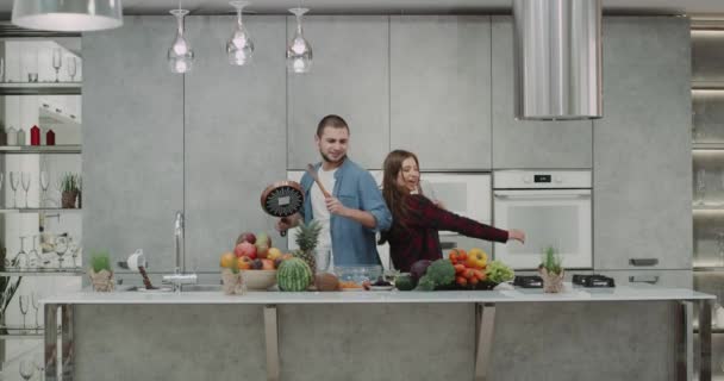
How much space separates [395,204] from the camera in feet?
18.5

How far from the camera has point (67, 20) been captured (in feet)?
7.74

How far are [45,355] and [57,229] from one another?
2453 millimetres

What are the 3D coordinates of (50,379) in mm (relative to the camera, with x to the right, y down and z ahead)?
(-1282, 777, 3939)

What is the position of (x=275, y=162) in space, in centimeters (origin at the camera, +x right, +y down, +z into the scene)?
(-54, -17, 594)

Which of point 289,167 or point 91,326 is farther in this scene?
point 289,167

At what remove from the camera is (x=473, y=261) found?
14.0 feet

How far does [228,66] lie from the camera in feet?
19.5

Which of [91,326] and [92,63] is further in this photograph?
[92,63]

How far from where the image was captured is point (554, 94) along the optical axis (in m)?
4.55

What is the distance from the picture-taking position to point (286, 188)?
15.7 ft

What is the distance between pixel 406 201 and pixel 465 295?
1.36m

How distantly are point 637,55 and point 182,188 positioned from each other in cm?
298

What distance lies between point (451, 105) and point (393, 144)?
0.44 metres

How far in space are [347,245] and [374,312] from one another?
1.58m

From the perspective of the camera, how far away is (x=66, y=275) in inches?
243

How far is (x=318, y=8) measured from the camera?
19.4ft

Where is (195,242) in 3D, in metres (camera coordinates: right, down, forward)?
(-1.03, 0.32, 5.95)

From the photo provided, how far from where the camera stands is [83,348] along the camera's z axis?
13.5ft

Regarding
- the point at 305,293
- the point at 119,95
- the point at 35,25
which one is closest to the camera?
the point at 35,25

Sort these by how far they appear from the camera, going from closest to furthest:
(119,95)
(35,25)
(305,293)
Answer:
1. (35,25)
2. (305,293)
3. (119,95)

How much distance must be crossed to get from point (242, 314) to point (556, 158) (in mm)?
2677

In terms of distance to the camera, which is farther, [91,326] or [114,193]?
[114,193]
